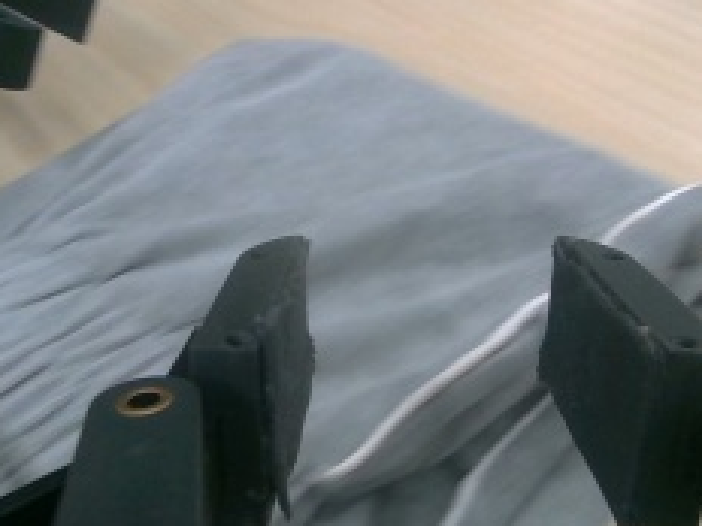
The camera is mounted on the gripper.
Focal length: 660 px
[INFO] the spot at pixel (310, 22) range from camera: 0.309 meters.
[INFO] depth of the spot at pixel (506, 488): 0.177 meters.
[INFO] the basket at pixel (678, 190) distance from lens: Not in frame.
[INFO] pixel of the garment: (334, 198)
